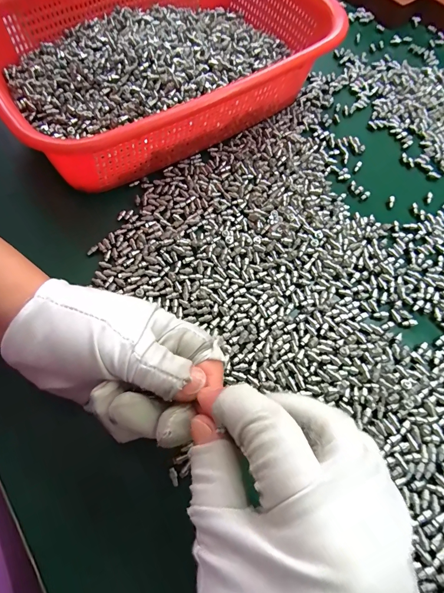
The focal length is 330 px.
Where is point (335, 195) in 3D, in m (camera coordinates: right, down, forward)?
(0.093, -0.086, 0.293)

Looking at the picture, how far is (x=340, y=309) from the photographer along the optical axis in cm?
25.5

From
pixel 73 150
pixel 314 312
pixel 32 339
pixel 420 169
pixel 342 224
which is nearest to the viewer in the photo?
pixel 32 339

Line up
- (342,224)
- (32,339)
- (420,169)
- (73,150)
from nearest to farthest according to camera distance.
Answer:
(32,339) → (73,150) → (342,224) → (420,169)

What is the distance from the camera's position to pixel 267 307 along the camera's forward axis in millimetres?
248

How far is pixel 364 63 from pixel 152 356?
38.8 cm

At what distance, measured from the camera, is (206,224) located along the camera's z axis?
0.266 m

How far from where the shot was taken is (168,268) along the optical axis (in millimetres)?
248

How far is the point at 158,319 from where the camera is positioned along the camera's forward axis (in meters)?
0.186

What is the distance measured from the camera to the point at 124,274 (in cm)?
24.1

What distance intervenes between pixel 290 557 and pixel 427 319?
206 mm

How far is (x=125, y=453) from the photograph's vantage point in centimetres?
29.7

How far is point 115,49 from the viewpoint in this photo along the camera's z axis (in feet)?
0.888

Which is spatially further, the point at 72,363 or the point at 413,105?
the point at 413,105

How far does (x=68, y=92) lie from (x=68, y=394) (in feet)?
0.803

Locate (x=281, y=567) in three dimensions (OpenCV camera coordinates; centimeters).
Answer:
(1.7, 8.3, 11.3)

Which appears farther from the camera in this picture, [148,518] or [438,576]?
[148,518]

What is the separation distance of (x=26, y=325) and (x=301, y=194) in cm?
23.2

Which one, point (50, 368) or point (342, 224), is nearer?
point (50, 368)

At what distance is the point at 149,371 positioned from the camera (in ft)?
0.533

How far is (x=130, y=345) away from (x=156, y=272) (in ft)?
0.306

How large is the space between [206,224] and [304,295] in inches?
3.65

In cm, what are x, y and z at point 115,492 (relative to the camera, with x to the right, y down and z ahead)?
(-9.5, 16.8, 28.9)
